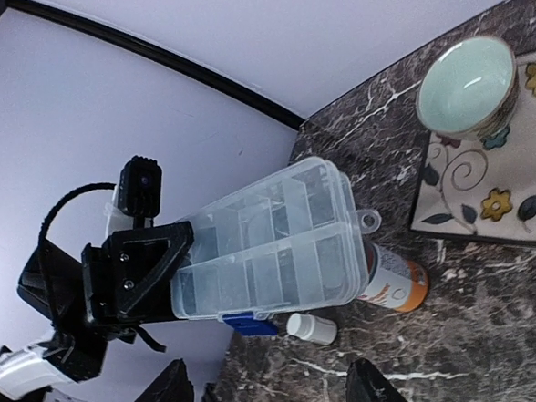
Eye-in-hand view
Q1. Relative to the gripper, is the blue latch on the right or the left in this photo?
A1. left

Q2. Seen from the wrist camera, is moving the blue latch toward the bottle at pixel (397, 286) a move to the right or to the left?
A2. right

Q3. Is it the teal bowl at pixel (469, 92) or the flowered plate at pixel (499, 188) that is farther from the gripper's fingertips?
A3. teal bowl

